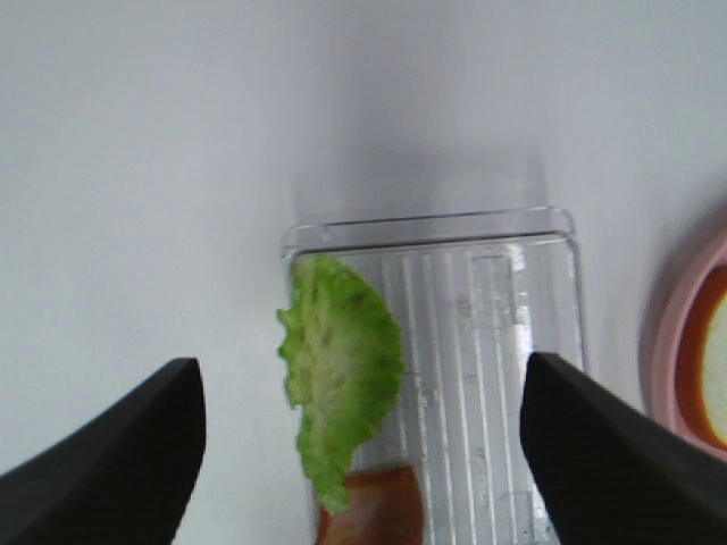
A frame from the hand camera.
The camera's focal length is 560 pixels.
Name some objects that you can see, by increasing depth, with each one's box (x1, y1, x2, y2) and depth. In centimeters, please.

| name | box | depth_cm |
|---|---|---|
| bread slice | [676, 267, 727, 448] | 28.7 |
| green lettuce leaf | [277, 254, 404, 515] | 29.1 |
| pink bowl | [650, 230, 727, 461] | 29.2 |
| brown food slice | [676, 268, 727, 448] | 29.3 |
| brown food slice | [317, 466, 424, 545] | 29.8 |
| clear plastic tray | [283, 208, 584, 545] | 30.2 |

